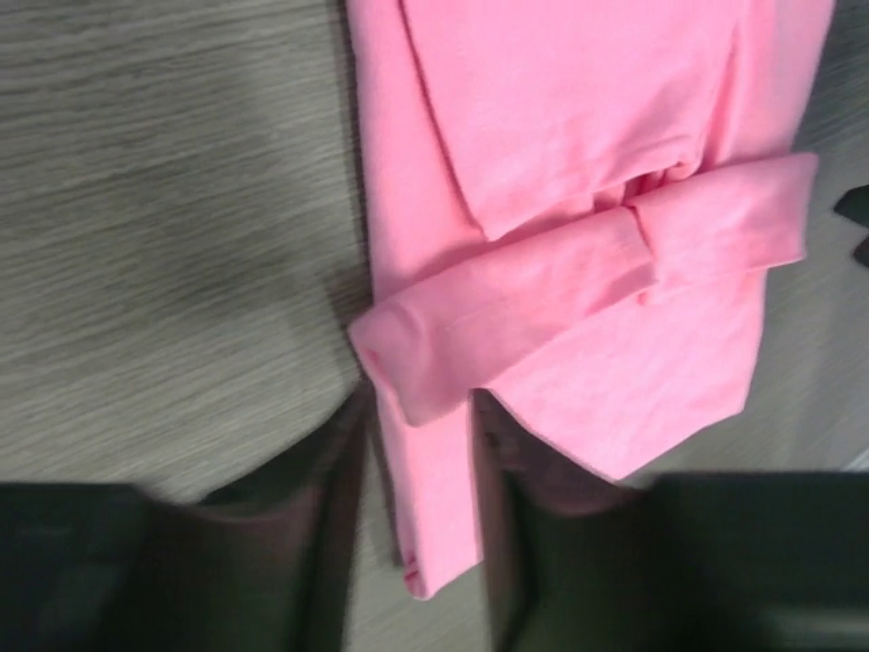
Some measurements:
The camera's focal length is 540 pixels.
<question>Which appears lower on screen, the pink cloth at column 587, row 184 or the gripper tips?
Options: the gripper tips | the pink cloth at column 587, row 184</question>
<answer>the gripper tips</answer>
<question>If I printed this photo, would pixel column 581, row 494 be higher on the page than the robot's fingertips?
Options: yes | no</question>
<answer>no</answer>
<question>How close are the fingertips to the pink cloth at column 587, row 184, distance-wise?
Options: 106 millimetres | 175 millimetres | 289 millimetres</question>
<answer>106 millimetres</answer>
